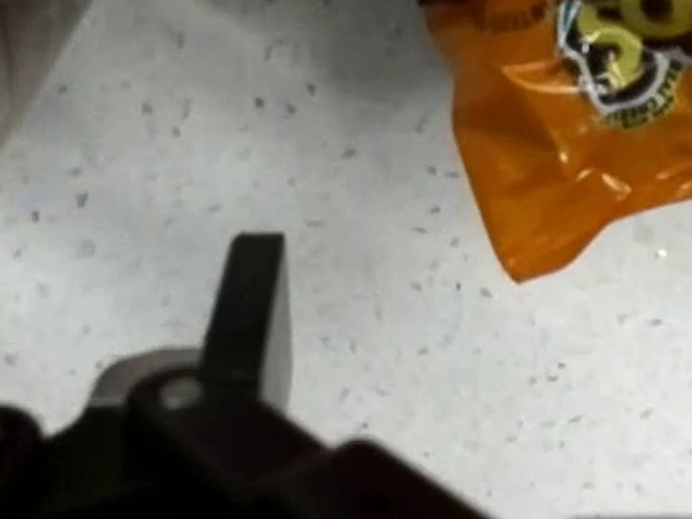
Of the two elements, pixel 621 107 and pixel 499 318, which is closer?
pixel 621 107

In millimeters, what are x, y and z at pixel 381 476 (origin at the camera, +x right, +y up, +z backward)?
(3, -17, -95)

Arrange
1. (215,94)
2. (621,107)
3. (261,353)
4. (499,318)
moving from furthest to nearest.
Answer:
(499,318), (215,94), (621,107), (261,353)

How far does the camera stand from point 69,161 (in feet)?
0.699

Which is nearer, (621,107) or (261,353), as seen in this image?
(261,353)

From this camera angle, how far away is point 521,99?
0.550 ft

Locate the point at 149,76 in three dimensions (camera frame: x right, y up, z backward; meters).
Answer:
(-0.035, 0.032, -0.204)

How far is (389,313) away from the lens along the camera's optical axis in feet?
0.755

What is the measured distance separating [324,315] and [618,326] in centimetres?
5.8

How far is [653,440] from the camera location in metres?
0.246

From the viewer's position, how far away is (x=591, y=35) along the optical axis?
0.537 feet

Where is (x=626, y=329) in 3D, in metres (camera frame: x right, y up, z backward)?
(0.056, -0.014, -0.232)

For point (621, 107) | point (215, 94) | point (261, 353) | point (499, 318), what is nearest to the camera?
point (261, 353)

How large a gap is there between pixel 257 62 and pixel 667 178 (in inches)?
2.91

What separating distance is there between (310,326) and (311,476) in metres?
0.136

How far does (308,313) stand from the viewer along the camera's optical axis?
0.230 meters

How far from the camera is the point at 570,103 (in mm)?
169

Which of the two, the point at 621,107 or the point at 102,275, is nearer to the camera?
the point at 621,107

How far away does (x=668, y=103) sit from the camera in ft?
0.557

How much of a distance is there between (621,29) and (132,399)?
9.0 cm

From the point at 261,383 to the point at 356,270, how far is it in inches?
4.19

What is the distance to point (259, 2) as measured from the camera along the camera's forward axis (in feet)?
0.648

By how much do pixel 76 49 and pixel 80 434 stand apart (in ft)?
0.334
